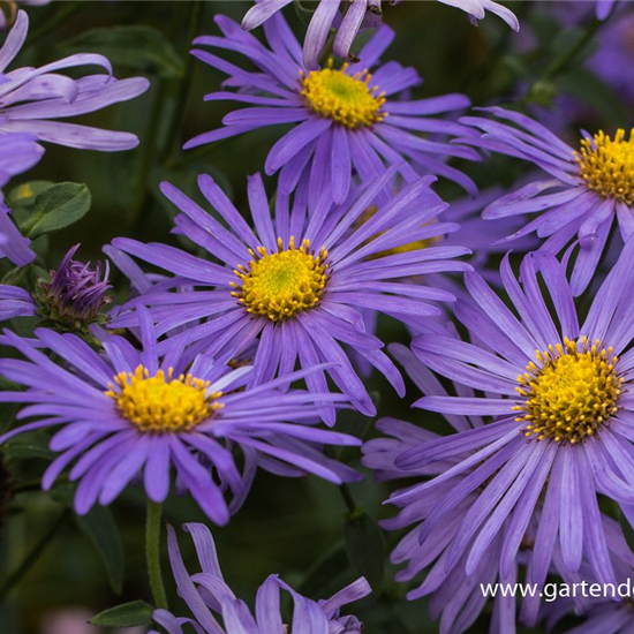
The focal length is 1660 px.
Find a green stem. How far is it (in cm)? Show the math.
Position in the image: (155, 553)
Edges: (151, 500), (158, 606)
Apparent size = sqrt((158 - 151)^2 + (606 - 500)^2) = 106 px
Real size: about 1.2 cm
Depth = focal length * real size / apparent size = 1660 * 1.2 / 106 = 18.8 cm
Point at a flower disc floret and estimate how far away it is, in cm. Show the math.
Position in the image: (163, 400)
Edges: (106, 392), (220, 407)
Apparent size = sqrt((220 - 106)^2 + (407 - 392)^2) = 115 px
Real size: about 1.3 cm
Depth = focal length * real size / apparent size = 1660 * 1.3 / 115 = 18.8 cm
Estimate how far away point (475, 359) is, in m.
0.210
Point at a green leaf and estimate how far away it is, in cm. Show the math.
Position in the image: (131, 48)
Edges: (65, 42), (182, 61)
Apparent size = sqrt((182 - 65)^2 + (61 - 42)^2) = 119 px
Real size: about 1.8 cm
Depth = focal length * real size / apparent size = 1660 * 1.8 / 119 = 25.1 cm
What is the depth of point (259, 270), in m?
0.216
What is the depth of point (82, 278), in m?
0.202
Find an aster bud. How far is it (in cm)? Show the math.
Position in the image: (74, 294)
Edges: (51, 324), (106, 262)
Apparent size = sqrt((106 - 51)^2 + (324 - 262)^2) = 83 px
Real size: about 1.0 cm
Depth = focal length * real size / apparent size = 1660 * 1.0 / 83 = 20.0 cm
